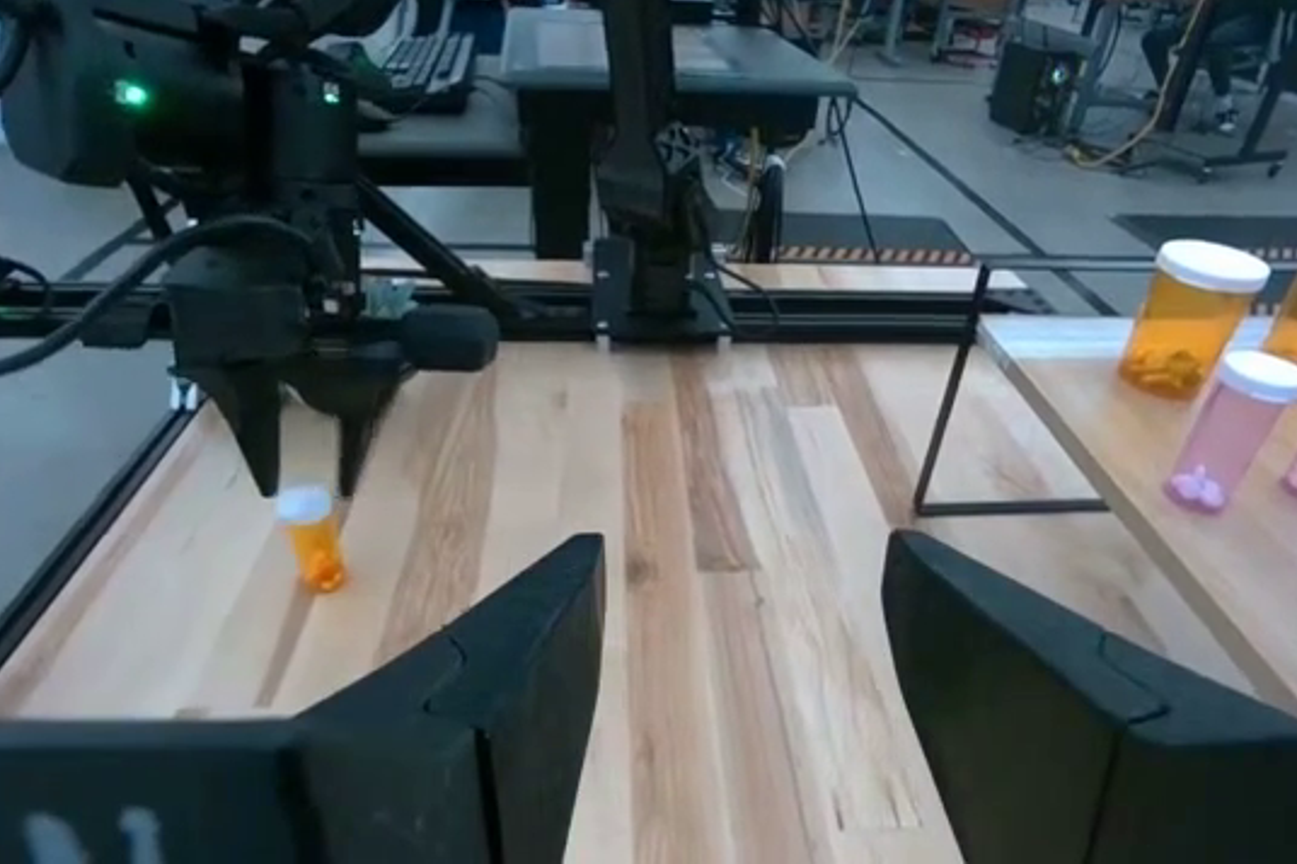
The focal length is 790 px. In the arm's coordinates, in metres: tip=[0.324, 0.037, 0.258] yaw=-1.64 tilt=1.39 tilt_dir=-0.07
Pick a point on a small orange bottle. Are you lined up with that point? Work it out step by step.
Small orange bottle: at (306, 502)
Where the gripper would land if lowered vertically: below the image
Error right in the image ≈ -0.207 m
Error up in the image ≈ 0.257 m
Image right, in the arm's axes = (cos(yaw), sin(yaw)) = (cos(-1.64), sin(-1.64)) = (-0.069, -0.998)
Image up, in the arm's axes = (-sin(yaw), cos(yaw)) = (0.998, -0.069)
Move = error right × image right + error up × image up = -0.207 × (-0.069, -0.998) + 0.257 × (0.998, -0.069) = (0.271, 0.189) m
New position = tip + move = (0.324, 0.037) + (0.271, 0.189) = (0.595, 0.226) m
Distance to move = √(0.271² + 0.189²) = 0.330 m
Lined up (within 0.02 m)? 0.330 ≥ 0.02, so no
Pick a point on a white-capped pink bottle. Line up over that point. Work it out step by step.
White-capped pink bottle: at (1261, 381)
Where the gripper would land if lowered vertically: below the image
Error right in the image ≈ 0.201 m
Error up in the image ≈ 0.166 m
Image right, in the arm's axes = (cos(yaw), sin(yaw)) = (cos(-1.64), sin(-1.64)) = (-0.069, -0.998)
Image up, in the arm's axes = (-sin(yaw), cos(yaw)) = (0.998, -0.069)
Move = error right × image right + error up × image up = 0.201 × (-0.069, -0.998) + 0.166 × (0.998, -0.069) = (0.152, -0.212) m
New position = tip + move = (0.324, 0.037) + (0.152, -0.212) = (0.476, -0.175) m
Distance to move = √(0.152² + (-0.212)²) = 0.261 m
Already lined up (within 0.02 m)? 0.261 ≥ 0.02, so no
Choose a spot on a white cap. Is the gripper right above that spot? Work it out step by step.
White cap: at (1208, 267)
Where the gripper would land if lowered vertically: below the image
Error right in the image ≈ 0.235 m
Error up in the image ≈ 0.264 m
Image right, in the arm's axes = (cos(yaw), sin(yaw)) = (cos(-1.64), sin(-1.64)) = (-0.069, -0.998)
Image up, in the arm's axes = (-sin(yaw), cos(yaw)) = (0.998, -0.069)
Move = error right × image right + error up × image up = 0.235 × (-0.069, -0.998) + 0.264 × (0.998, -0.069) = (0.247, -0.253) m
New position = tip + move = (0.324, 0.037) + (0.247, -0.253) = (0.571, -0.216) m
Distance to move = √(0.247² + (-0.253)²) = 0.354 m
Lined up (within 0.02 m)? 0.354 ≥ 0.02, so no
